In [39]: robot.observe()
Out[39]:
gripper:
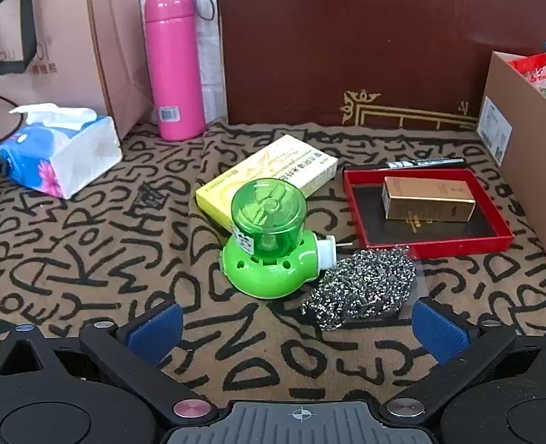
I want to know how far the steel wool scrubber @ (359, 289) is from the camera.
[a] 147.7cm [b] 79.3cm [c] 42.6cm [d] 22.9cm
[d] 22.9cm
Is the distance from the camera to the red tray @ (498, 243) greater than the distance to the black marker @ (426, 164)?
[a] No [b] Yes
[a] No
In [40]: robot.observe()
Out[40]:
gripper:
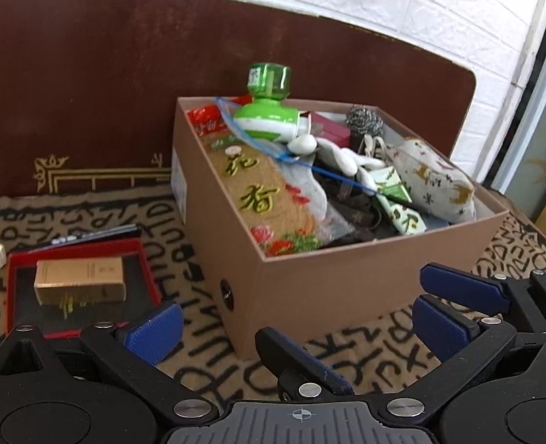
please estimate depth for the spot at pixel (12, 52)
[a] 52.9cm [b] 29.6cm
[b] 29.6cm
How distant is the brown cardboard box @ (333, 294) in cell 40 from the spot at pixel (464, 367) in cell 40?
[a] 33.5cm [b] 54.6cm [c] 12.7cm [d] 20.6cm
[d] 20.6cm
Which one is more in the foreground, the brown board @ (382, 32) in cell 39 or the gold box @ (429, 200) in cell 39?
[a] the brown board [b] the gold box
[b] the gold box
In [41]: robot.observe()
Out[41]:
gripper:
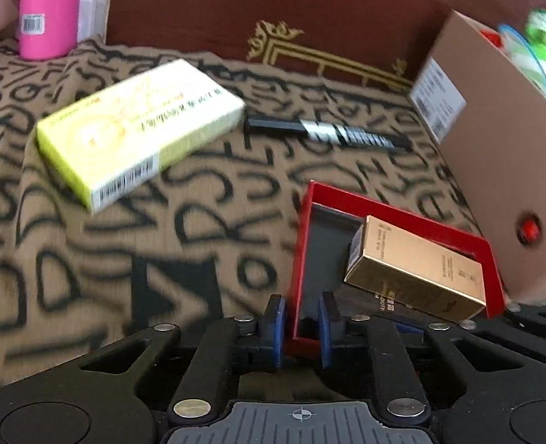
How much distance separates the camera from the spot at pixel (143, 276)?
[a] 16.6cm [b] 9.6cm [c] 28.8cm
[a] 16.6cm
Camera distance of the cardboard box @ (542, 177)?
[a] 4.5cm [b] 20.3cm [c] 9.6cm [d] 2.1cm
[b] 20.3cm
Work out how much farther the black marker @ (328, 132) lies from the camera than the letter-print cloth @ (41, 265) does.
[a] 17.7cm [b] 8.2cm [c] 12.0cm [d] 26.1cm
[c] 12.0cm
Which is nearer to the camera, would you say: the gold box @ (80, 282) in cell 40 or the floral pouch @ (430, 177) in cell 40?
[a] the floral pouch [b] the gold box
[b] the gold box
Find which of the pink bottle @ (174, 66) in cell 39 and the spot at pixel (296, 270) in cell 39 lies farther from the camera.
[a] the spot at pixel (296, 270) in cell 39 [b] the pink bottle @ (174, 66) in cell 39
[b] the pink bottle @ (174, 66) in cell 39
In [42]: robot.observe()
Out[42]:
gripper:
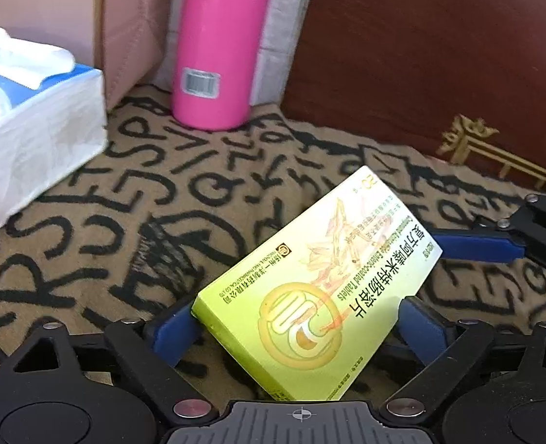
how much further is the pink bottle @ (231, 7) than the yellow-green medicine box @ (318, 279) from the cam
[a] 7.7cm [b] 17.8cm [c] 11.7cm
[a] 7.7cm
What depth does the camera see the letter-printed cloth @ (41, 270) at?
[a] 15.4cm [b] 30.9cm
[a] 15.4cm
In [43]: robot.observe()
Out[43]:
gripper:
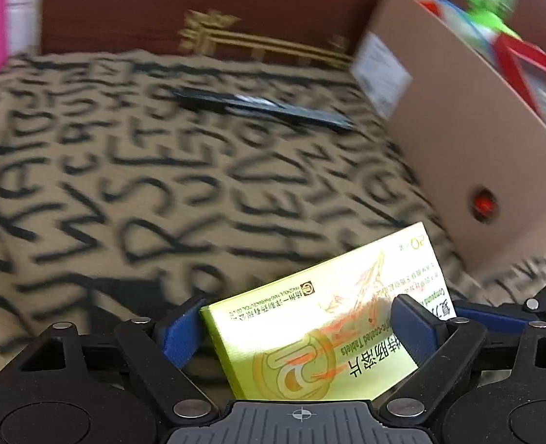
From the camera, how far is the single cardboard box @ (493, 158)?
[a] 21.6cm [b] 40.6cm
[a] 21.6cm
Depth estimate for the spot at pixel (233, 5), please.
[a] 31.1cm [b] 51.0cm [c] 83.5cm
[a] 31.1cm
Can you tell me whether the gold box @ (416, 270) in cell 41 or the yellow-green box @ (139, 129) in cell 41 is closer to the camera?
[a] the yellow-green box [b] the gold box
[b] the gold box
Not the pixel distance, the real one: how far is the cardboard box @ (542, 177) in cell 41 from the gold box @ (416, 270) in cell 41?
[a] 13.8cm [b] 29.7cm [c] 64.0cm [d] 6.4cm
[a] 13.8cm
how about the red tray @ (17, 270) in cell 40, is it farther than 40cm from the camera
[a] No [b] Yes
[a] No
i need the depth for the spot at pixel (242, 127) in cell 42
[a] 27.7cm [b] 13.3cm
[a] 27.7cm
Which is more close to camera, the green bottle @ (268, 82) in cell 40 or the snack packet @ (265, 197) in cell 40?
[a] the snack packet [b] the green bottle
[a] the snack packet
